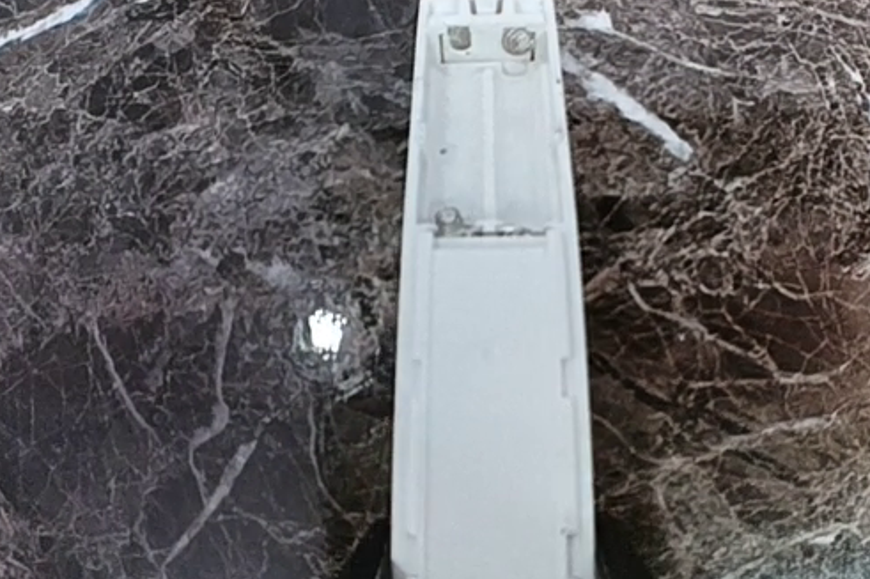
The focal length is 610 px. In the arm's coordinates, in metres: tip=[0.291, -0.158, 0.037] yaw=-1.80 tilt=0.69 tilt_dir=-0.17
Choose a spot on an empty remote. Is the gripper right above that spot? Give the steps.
Empty remote: pixel (491, 326)
Going straight down, the gripper lands at: (494, 542)
Gap right in the image ≈ 0.000 m
Gap up in the image ≈ 0.036 m
Image right, in the arm's axes = (cos(yaw), sin(yaw)) = (cos(-1.80), sin(-1.80)) = (-0.227, -0.974)
Image up, in the arm's axes = (-sin(yaw), cos(yaw)) = (0.974, -0.227)
Move = gap right · image right + gap up · image up = 0.000 · (-0.227, -0.974) + 0.036 · (0.974, -0.227) = (0.035, -0.008) m
Goal = tip + move = (0.291, -0.158) + (0.035, -0.008) = (0.326, -0.166) m
Distance to move = √(0.035² + (-0.008)²) = 0.036 m
Lined up (within 0.02 m)? 0.036 ≥ 0.02, so no
